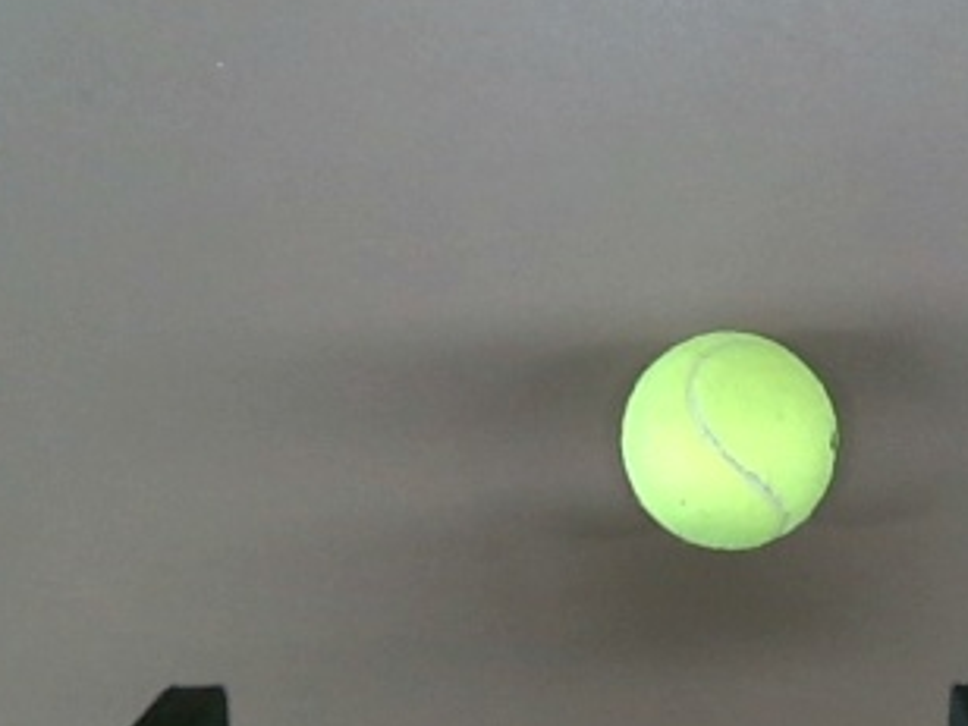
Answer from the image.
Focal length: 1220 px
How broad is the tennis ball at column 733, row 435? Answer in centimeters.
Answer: about 6.4 cm
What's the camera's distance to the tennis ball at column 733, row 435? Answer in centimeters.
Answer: about 34.8 cm
